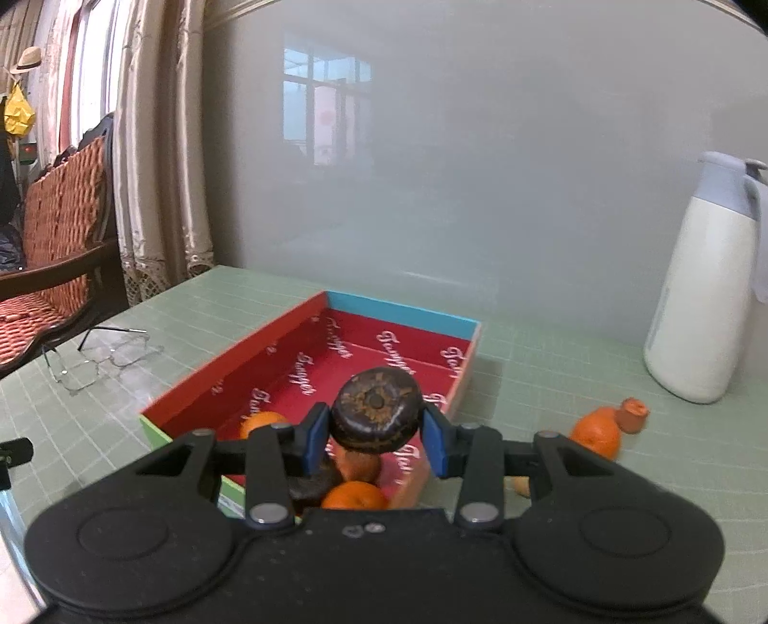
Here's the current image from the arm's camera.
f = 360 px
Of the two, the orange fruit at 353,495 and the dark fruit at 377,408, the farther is the orange fruit.
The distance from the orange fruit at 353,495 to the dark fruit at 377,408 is 3 in.
